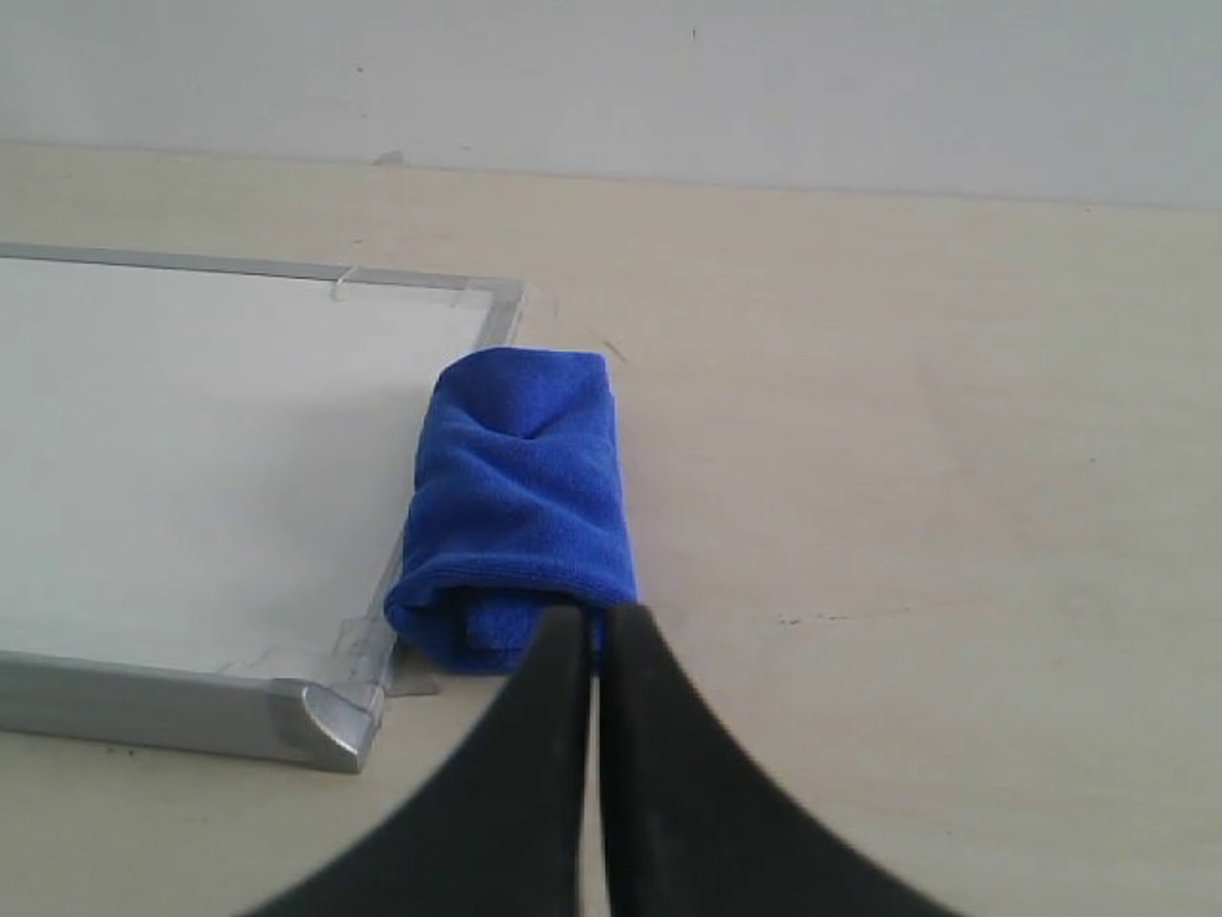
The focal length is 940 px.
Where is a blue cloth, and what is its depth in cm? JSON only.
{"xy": [516, 533], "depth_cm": 30.2}
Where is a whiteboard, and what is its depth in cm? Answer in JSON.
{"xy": [210, 419], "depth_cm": 43.2}
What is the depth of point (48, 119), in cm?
68.9
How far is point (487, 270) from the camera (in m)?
0.551
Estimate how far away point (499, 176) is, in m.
0.662
